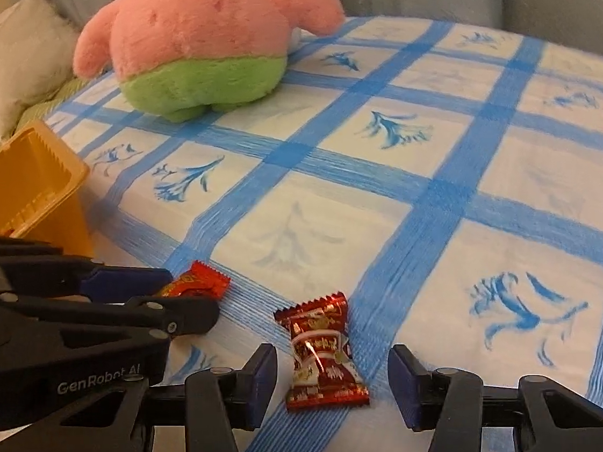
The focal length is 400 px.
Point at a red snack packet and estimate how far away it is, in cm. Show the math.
Position in the image: (325, 372)
Edge pixels: (314, 300), (328, 405)
Apparent size = √((328 - 314)² + (405 - 300)²) = 106 px
Actual size ≈ 4.6 cm
Depth = focal length · actual size / apparent size = 400 · 4.6 / 106 = 17.4 cm
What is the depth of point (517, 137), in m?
0.256
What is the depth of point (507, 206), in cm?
21.5
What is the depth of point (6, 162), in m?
0.292
